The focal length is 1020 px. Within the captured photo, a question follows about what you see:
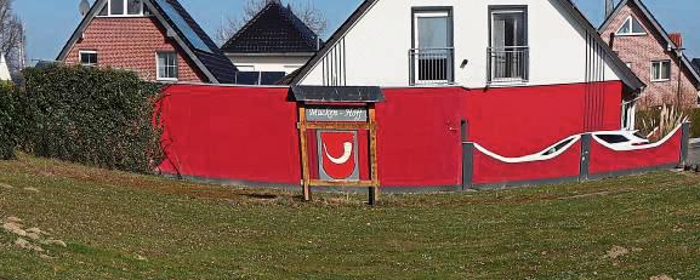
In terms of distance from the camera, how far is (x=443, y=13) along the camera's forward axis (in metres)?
31.6

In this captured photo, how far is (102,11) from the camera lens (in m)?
43.1

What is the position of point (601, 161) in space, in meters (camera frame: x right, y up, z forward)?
(6.87, -0.60, 27.52)

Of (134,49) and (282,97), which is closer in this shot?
(282,97)

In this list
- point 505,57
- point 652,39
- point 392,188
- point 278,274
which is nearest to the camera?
point 278,274

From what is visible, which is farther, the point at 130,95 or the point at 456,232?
the point at 130,95

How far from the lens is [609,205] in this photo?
68.6 ft

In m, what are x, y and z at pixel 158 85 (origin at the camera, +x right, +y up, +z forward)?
(-5.27, 1.51, 28.29)

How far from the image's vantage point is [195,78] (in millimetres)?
42336

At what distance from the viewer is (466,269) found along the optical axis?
1517cm

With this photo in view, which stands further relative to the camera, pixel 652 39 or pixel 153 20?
pixel 652 39

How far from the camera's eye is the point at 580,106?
1231 inches

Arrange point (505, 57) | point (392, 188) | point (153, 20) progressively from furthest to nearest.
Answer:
point (153, 20) > point (505, 57) > point (392, 188)

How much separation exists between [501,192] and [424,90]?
336cm

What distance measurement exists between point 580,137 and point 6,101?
14992 mm

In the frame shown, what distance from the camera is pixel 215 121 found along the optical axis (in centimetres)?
2764

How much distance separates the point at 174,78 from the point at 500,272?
29.8 metres

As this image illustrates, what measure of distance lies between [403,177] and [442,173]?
40.2 inches

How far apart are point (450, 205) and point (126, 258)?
10.1 m

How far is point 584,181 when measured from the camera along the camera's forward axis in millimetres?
27051

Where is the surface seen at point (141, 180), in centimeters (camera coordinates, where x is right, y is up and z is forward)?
(-518, -99, 2557)

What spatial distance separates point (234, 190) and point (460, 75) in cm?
895

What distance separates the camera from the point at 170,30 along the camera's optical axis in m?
41.6
